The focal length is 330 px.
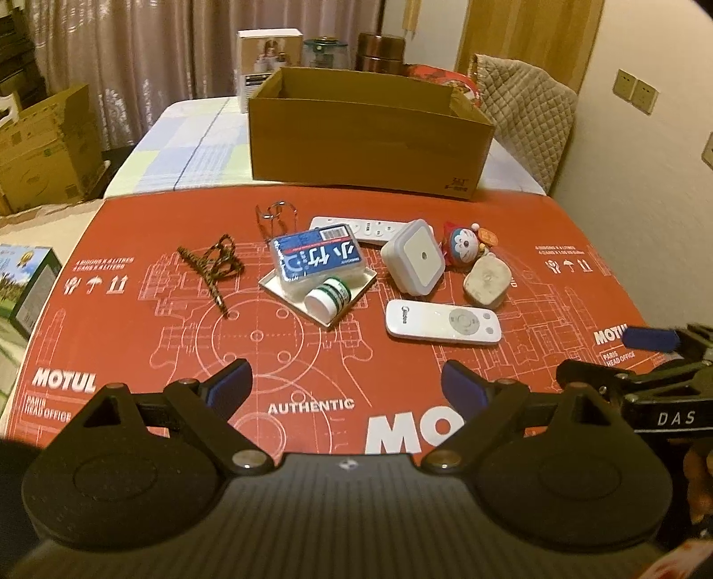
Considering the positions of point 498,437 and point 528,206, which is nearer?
point 498,437

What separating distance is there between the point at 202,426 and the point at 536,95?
3.547ft

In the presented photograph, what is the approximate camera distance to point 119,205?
1.320 ft

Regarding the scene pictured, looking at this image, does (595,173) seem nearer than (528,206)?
No

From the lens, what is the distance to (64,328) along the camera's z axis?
254 millimetres

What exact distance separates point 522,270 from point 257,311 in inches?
12.70

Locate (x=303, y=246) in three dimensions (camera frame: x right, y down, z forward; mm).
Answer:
(-42, -34, 316)

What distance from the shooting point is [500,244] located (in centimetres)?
41.9

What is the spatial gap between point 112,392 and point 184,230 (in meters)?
0.344

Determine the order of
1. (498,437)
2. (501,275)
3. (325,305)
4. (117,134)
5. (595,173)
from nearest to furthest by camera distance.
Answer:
(498,437), (325,305), (501,275), (595,173), (117,134)

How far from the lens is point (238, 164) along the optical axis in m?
0.492

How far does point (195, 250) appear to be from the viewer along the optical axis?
0.355 metres

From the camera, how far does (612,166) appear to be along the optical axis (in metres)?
0.743

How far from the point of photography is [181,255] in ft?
1.094

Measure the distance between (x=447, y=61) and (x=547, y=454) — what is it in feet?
3.348

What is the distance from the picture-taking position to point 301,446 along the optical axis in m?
0.226

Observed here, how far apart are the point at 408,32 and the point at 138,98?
1332 mm

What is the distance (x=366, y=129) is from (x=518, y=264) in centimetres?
26.4

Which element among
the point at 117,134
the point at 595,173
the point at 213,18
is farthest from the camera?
the point at 117,134

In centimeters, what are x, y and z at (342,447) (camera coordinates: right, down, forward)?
(-0.3, 12.4, 22.8)

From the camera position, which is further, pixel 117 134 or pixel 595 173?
pixel 117 134

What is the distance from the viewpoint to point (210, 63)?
118.2cm

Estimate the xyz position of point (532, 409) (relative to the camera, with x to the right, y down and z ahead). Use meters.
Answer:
(0.054, 0.037, 0.082)
